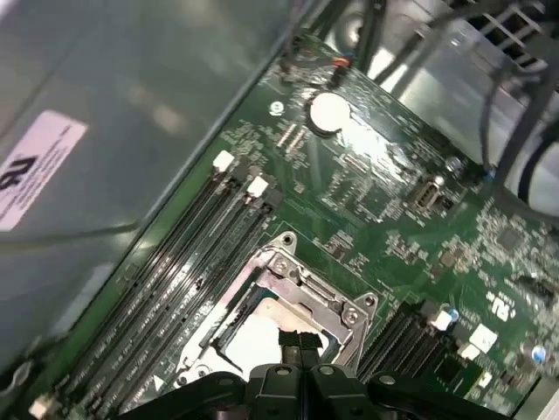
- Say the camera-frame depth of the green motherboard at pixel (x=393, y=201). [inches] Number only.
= 7.5
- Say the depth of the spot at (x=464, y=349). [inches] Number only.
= 6.8
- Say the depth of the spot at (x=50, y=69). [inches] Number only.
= 2.4
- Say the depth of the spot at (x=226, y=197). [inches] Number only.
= 7.1
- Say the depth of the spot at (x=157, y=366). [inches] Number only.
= 7.3
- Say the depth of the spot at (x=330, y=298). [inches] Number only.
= 7.2
